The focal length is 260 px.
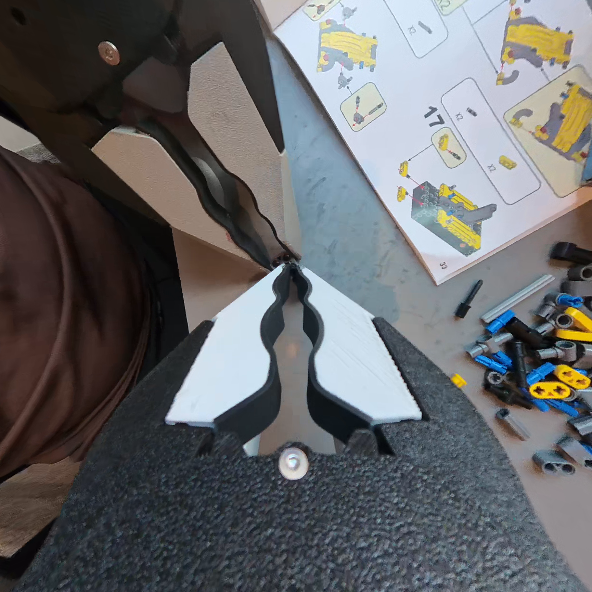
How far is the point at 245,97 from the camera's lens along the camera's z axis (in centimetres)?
9.9

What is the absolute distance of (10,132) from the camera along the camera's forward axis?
781 mm

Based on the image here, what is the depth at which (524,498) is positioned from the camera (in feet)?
0.17

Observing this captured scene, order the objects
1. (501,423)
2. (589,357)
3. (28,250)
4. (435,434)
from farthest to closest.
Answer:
(28,250)
(501,423)
(589,357)
(435,434)

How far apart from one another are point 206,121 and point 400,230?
0.11 m

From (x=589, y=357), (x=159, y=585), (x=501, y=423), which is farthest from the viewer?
(x=501, y=423)

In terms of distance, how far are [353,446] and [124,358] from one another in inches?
11.97

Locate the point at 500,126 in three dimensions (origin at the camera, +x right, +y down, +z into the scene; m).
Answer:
(0.110, -0.091, 0.140)

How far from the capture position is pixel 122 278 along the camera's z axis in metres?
0.28

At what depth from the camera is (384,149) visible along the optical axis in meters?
0.15

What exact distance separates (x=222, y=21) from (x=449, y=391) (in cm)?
13.3

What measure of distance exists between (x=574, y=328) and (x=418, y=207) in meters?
0.10

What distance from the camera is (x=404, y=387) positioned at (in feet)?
0.24

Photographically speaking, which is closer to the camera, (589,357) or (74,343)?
(589,357)

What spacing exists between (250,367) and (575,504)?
0.20 meters

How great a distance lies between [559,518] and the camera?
0.15 metres

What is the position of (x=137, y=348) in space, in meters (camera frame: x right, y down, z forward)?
(-0.180, 0.060, 0.297)

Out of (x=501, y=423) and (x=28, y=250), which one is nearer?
(x=501, y=423)

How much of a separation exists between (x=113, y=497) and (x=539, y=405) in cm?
19.1

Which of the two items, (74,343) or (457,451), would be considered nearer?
(457,451)

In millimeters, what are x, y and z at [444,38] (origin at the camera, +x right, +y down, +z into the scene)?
(78, -136, 139)

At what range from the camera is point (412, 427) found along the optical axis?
6.3 cm

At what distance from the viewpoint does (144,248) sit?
0.31m
